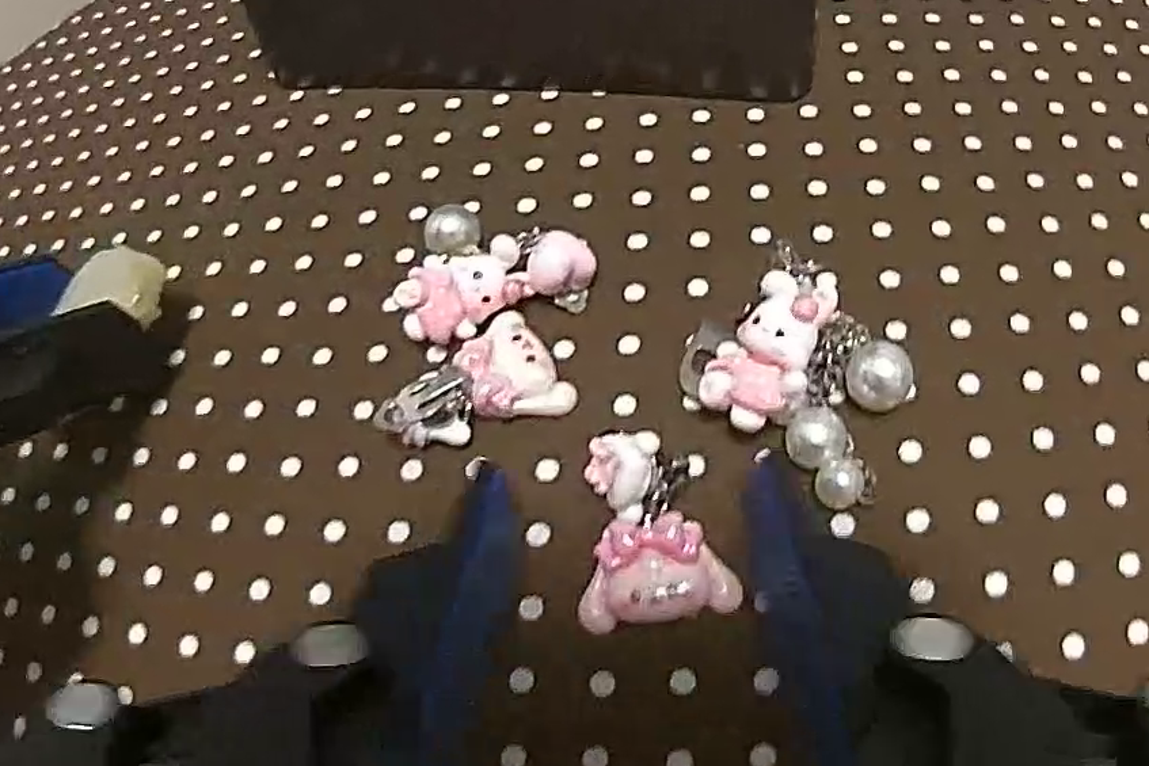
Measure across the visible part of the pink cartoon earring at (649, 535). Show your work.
Real size ≈ 2.9 cm
Edge pixels: (633, 432), (663, 621)
Apparent size = √((663 − 633)² + (621 − 432)²) = 191 px
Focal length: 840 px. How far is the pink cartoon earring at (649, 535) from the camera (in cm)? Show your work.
Distance = focal length × real size ÷ apparent size = 840 × 2.9 ÷ 191 = 12.8 cm
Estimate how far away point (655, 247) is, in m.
0.164
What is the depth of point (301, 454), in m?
0.144
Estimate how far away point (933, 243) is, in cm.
15.6
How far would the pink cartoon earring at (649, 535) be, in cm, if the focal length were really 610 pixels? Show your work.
Distance = focal length × real size ÷ apparent size = 610 × 2.9 ÷ 191 = 9.3 cm
